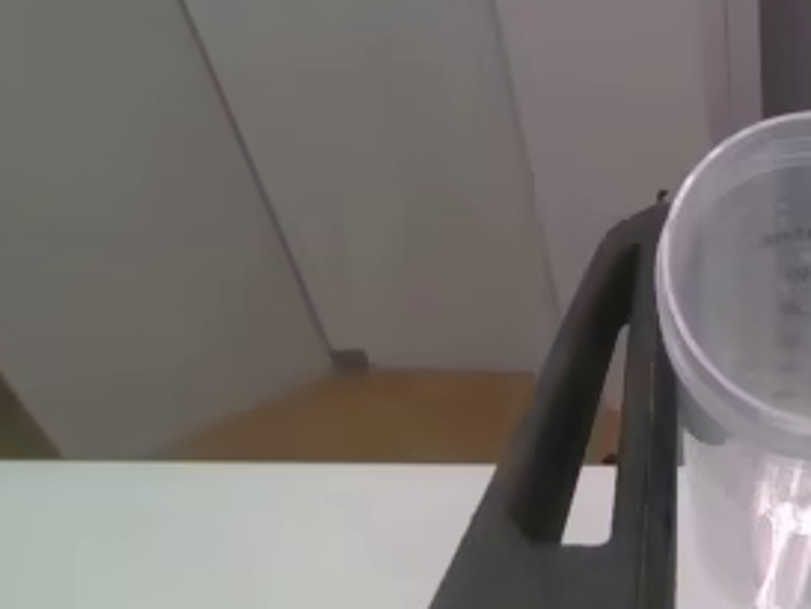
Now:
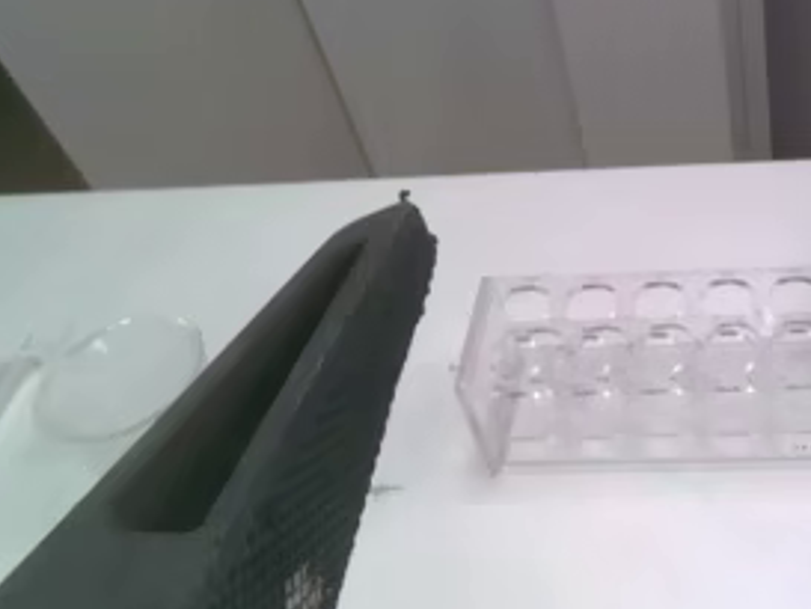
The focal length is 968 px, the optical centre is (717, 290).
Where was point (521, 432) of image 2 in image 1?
out of view
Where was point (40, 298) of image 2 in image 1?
out of view
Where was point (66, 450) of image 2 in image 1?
out of view
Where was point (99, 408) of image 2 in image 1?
out of view
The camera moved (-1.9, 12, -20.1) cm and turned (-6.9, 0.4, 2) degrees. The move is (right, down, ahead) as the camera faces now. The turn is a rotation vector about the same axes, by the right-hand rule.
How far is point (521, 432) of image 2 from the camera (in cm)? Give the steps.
In image 1: out of view, so can't triangulate
Estimated depth ≈ 54.4 cm
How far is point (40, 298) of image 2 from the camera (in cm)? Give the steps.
In image 1: out of view, so can't triangulate
Estimated depth ≈ 66.3 cm
